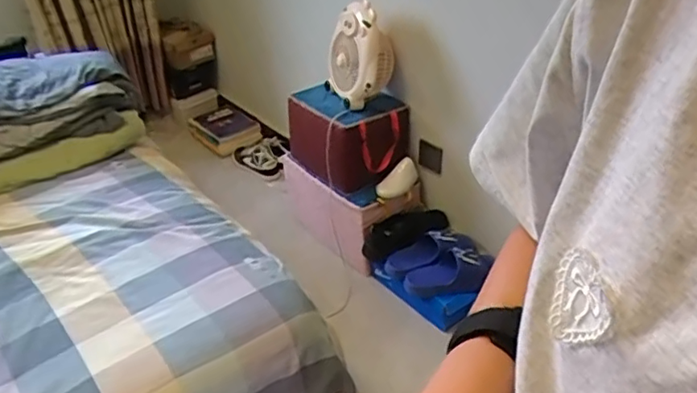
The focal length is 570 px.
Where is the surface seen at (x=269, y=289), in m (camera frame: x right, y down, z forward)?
(-0.154, 0.181, 1.113)

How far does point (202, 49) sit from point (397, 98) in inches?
39.29

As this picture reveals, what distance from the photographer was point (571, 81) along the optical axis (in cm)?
28.7

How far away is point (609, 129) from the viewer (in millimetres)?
249

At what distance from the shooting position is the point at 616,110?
0.808 feet

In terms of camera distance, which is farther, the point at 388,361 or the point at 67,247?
the point at 388,361

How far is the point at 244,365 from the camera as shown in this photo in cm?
100.3

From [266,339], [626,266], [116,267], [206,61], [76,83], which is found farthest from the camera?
[206,61]

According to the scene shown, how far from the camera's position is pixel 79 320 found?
3.477 feet

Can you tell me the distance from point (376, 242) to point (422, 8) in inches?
27.14

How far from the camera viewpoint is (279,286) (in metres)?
1.124

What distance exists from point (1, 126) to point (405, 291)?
1.059 m

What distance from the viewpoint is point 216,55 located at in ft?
7.697

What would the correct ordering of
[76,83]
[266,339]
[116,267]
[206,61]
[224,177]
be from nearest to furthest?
[266,339]
[116,267]
[76,83]
[224,177]
[206,61]

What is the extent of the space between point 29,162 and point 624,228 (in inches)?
55.40

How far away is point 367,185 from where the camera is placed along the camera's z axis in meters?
1.579

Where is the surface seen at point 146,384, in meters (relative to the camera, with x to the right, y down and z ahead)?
(-0.338, 0.315, 0.961)

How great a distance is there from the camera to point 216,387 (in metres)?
0.975

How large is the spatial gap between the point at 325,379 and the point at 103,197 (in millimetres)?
678

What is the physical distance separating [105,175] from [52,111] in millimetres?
187

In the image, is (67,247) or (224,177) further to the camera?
(224,177)

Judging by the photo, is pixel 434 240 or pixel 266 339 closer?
pixel 266 339

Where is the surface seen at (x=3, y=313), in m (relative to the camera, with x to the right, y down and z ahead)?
(-0.636, 0.216, 1.057)
